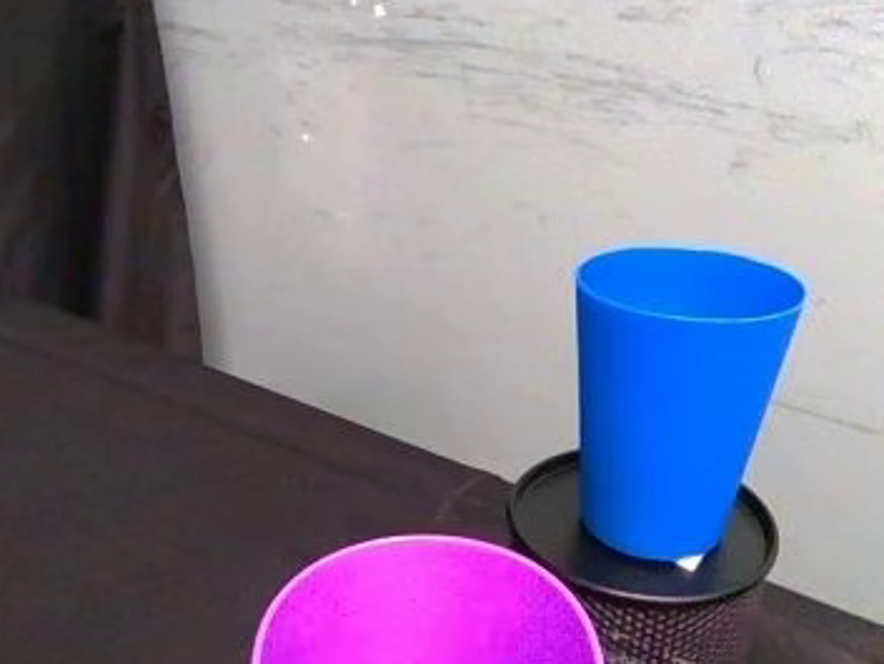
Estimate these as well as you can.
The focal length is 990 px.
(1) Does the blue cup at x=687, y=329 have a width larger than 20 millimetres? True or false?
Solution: True
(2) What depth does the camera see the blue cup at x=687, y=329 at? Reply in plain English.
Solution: Close to 253 millimetres.
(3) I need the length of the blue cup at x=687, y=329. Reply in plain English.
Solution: That's around 98 millimetres.
